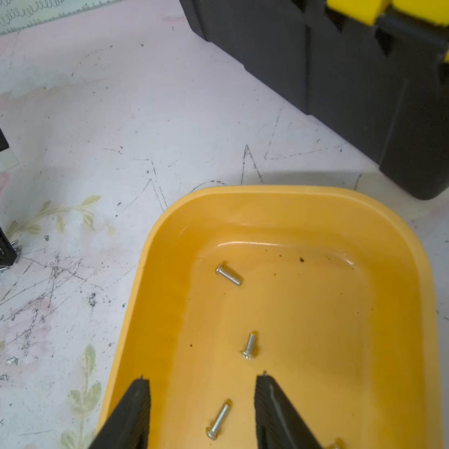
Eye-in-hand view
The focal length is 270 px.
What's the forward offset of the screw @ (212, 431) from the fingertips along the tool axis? 5.3cm
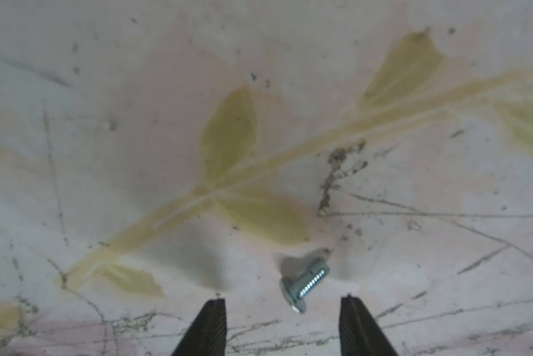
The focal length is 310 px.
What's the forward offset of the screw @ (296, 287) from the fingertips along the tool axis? 0.8cm
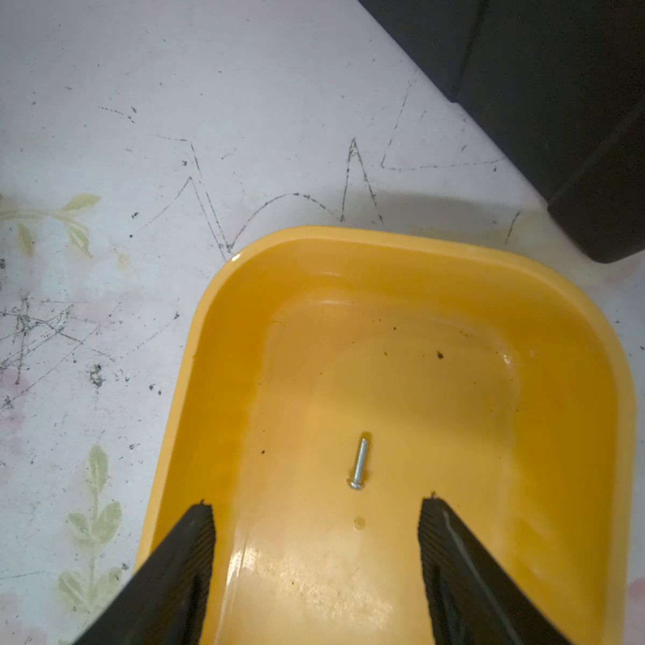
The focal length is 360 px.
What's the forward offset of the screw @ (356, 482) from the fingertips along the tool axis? 6.9cm
